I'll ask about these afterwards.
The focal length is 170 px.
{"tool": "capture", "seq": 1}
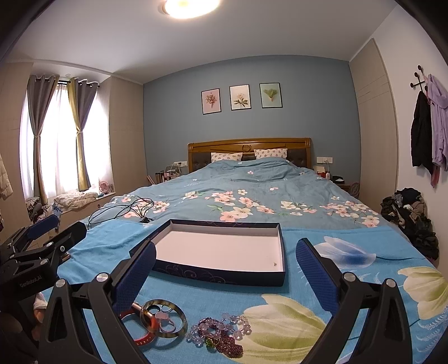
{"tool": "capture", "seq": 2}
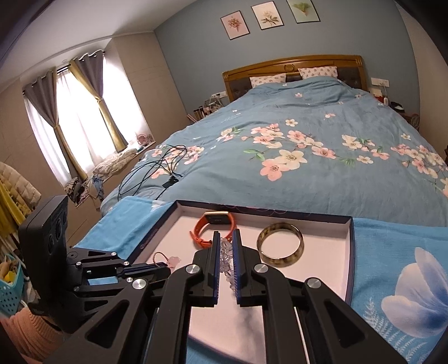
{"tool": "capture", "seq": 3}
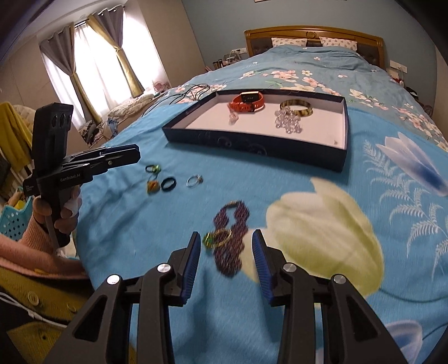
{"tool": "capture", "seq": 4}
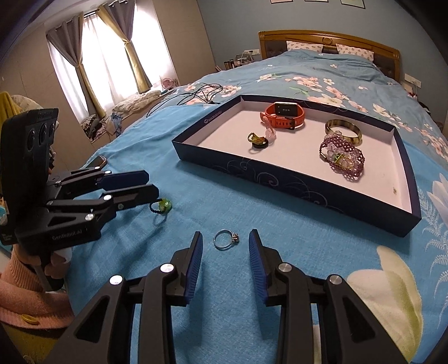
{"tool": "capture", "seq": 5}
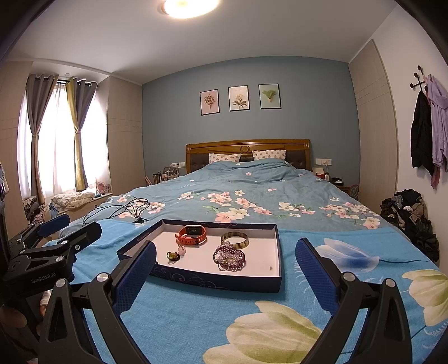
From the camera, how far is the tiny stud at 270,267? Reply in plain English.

I'd estimate 0.28 metres.

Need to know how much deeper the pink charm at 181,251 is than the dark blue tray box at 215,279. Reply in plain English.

Close to 0.10 metres.

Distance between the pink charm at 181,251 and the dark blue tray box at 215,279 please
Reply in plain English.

Somewhere around 0.13 metres.

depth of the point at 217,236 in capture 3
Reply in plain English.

0.15 metres or so.

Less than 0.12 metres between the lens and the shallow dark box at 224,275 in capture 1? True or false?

false

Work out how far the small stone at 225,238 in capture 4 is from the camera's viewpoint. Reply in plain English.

Its depth is about 0.14 metres.

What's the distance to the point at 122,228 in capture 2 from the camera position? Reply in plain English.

0.36 metres.

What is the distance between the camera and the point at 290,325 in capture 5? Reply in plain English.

The camera is 0.15 metres from the point at 290,325 in capture 5.

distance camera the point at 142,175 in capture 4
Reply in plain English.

Depth: 0.18 metres.

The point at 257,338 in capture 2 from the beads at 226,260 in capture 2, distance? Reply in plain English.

0.10 metres or so.

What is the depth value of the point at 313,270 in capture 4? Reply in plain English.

About 0.11 metres.

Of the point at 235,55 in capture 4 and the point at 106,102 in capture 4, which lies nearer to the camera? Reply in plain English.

The point at 106,102 in capture 4.

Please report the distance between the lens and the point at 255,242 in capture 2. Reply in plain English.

The camera is 0.23 metres from the point at 255,242 in capture 2.

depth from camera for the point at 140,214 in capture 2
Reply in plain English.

I'd estimate 0.38 metres.

